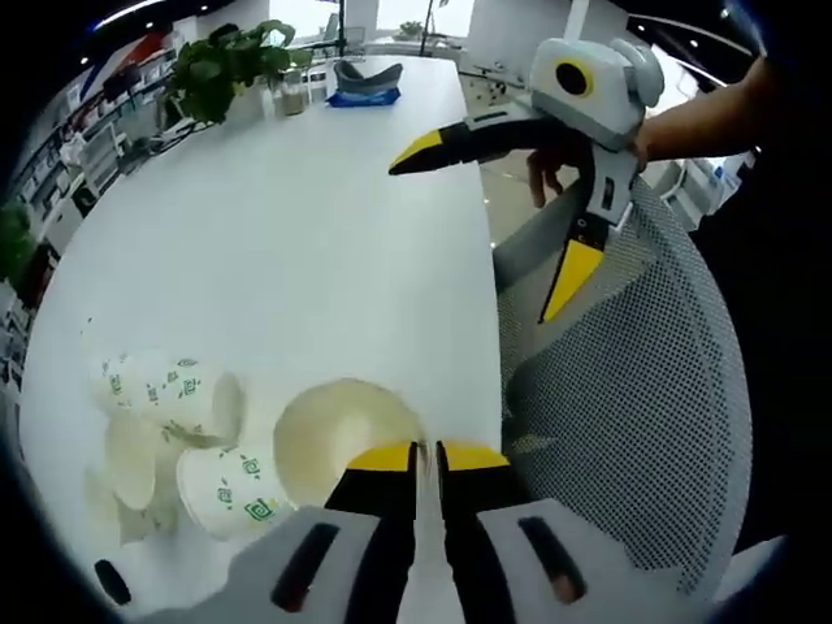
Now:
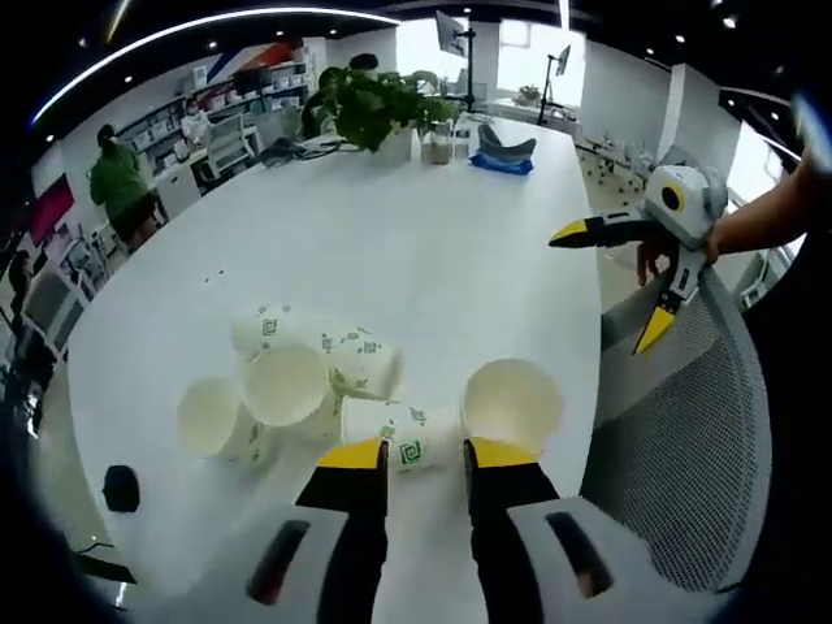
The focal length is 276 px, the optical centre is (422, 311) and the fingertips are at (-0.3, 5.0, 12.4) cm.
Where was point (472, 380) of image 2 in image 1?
[282, 420]
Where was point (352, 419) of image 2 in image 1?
[190, 484]
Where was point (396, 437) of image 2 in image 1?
[235, 499]
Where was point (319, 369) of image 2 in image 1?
[144, 434]
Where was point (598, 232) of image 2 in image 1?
[461, 142]
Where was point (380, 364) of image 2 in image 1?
[206, 403]
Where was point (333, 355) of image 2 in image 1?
[161, 406]
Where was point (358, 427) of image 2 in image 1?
[197, 493]
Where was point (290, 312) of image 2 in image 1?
[126, 362]
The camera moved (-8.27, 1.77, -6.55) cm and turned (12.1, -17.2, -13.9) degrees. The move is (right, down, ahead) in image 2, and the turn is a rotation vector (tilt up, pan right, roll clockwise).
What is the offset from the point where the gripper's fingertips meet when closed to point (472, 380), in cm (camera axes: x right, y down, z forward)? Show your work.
Match in image 1: (282, 420)
Lens distortion: too large to triangulate
Estimated depth ≈ 18.2 cm
Right of the camera ≈ 3.4 cm
Down from the camera ≈ 4.7 cm
Offset = (right, down, depth) - fingertips = (3.4, 4.7, 18.2) - (-0.3, 5.0, 12.4) = (3.7, -0.3, 5.8) cm
Would closing now pinch that exact spot? no
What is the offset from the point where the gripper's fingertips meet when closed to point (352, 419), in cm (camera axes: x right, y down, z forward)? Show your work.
Match in image 1: (190, 484)
Lens distortion: too large to triangulate
Estimated depth ≈ 17.9 cm
Right of the camera ≈ -4.9 cm
Down from the camera ≈ 7.6 cm
Offset = (right, down, depth) - fingertips = (-4.9, 7.6, 17.9) - (-0.3, 5.0, 12.4) = (-4.6, 2.6, 5.5) cm
Would closing now pinch that exact spot? no
